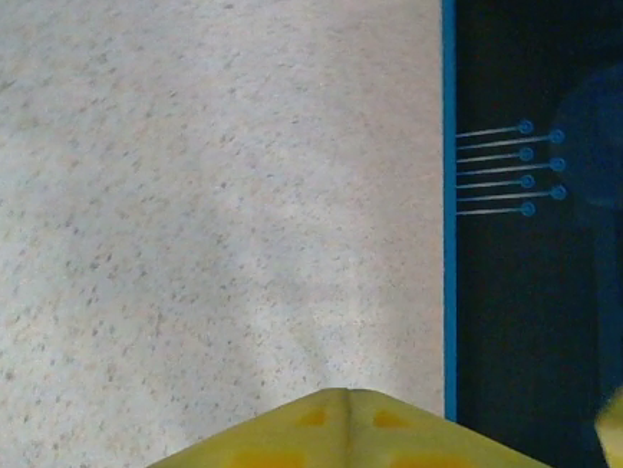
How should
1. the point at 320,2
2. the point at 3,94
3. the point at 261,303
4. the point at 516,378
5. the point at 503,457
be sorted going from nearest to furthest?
the point at 503,457, the point at 3,94, the point at 261,303, the point at 320,2, the point at 516,378

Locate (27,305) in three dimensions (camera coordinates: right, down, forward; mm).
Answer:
(-135, 34, 273)

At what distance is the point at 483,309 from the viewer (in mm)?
726

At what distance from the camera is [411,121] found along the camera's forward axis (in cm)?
63.9

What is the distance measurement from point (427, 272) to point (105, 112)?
0.438m

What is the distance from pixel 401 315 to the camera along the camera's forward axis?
59.2 cm

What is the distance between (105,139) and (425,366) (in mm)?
454

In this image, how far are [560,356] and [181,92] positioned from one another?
1.798ft

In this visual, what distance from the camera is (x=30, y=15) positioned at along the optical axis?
0.911ft

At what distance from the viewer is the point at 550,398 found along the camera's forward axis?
0.666m

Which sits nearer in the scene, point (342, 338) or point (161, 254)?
point (161, 254)

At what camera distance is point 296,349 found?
1.450ft

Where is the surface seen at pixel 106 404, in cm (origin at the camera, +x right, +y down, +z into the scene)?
(-10.8, 9.0, 30.5)

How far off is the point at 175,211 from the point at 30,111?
0.101 meters

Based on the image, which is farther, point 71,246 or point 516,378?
point 516,378

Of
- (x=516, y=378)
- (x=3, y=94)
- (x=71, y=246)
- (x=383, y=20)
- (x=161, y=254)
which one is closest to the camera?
(x=3, y=94)

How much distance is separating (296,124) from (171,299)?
184 millimetres

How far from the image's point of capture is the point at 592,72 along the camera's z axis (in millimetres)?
680

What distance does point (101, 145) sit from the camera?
0.308 meters

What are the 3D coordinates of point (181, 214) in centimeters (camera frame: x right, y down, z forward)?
(-8.0, -1.2, 35.2)

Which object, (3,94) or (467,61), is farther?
(467,61)

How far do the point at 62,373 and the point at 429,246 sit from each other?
466mm

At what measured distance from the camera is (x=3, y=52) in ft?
0.876
